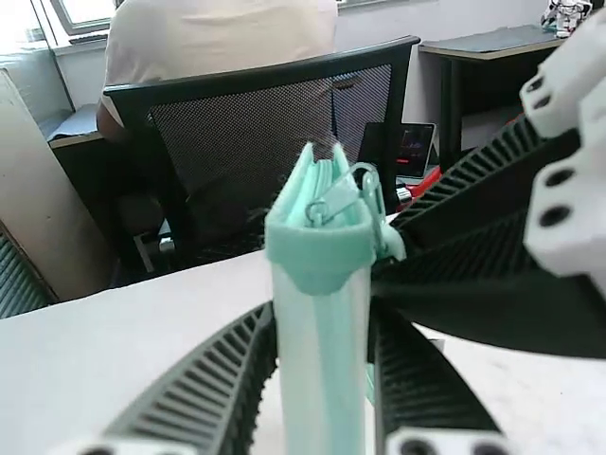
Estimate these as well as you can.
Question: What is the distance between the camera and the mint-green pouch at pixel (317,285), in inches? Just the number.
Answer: 4.3

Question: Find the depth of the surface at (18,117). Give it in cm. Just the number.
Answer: 110.5

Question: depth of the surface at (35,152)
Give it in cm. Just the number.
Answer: 113.8

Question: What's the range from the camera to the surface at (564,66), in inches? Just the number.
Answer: 5.0

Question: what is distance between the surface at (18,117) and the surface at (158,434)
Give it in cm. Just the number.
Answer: 128.3

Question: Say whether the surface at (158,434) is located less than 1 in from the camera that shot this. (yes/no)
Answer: No

